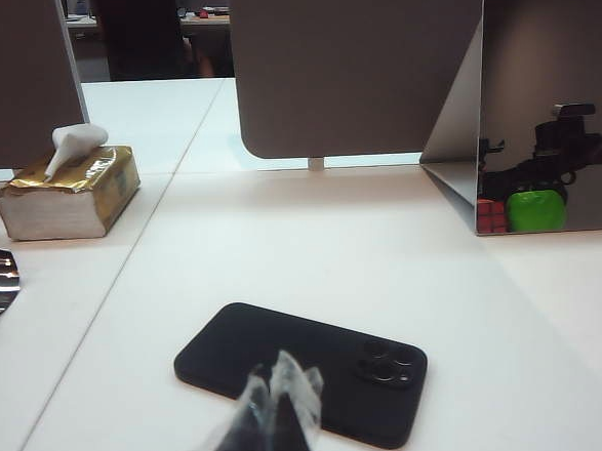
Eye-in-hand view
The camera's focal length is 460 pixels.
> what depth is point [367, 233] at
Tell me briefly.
About 19 inches from the camera.
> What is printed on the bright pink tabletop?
The tabletop is white, with no visible print.
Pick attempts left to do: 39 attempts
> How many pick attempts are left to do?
There are 39 attempts left to do.
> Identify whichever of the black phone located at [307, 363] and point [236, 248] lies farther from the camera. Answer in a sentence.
Point [236, 248] is more distant.
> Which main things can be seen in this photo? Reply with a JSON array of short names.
["phone", "tissue pack", "table", "dark panels", "reflective panel", "gripper tip"]
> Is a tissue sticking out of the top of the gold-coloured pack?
Yes, a white tissue.
